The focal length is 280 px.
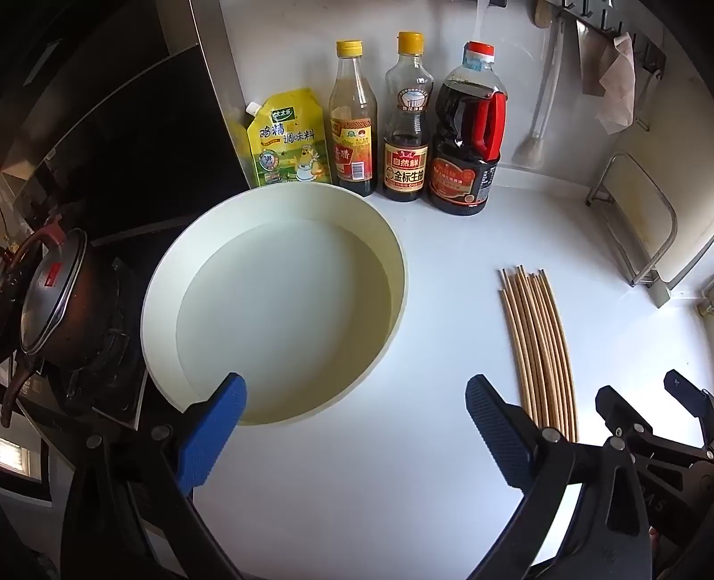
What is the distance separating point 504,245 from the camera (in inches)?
13.87

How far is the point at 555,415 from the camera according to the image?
0.719 ft

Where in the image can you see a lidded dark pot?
(54, 295)

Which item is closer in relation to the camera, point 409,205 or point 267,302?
point 267,302

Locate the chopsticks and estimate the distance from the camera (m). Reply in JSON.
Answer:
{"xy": [538, 348], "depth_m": 0.266}

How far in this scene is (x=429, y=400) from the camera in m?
0.26

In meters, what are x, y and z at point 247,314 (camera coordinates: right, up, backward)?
(-0.121, -0.018, -0.289)

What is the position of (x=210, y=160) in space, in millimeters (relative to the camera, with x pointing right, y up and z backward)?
(-219, 207, -332)

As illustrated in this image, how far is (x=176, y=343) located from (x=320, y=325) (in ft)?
0.59

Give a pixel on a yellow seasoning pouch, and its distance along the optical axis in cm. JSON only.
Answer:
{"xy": [290, 138], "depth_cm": 37.1}

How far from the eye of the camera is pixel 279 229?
35.1cm

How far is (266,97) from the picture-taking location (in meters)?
0.32

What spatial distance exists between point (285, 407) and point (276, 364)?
1.75 inches

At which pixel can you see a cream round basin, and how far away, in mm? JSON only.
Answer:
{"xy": [277, 308], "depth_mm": 291}

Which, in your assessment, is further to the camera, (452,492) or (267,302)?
(267,302)

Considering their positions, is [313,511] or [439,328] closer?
[313,511]

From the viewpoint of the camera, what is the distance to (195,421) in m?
0.07

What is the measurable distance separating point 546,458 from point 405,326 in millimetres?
246

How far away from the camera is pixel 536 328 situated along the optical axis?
276mm

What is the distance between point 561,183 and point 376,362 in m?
0.52

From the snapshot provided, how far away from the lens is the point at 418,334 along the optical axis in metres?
0.29
